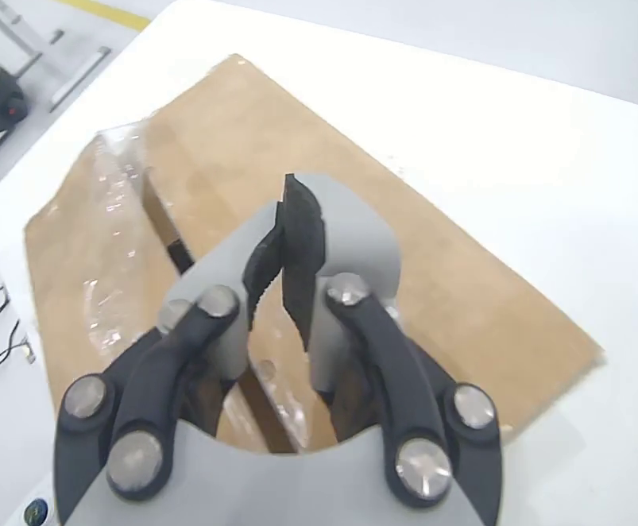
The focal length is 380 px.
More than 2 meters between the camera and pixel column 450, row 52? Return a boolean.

false

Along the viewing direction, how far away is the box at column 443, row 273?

0.181 meters

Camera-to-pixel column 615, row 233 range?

0.313 meters

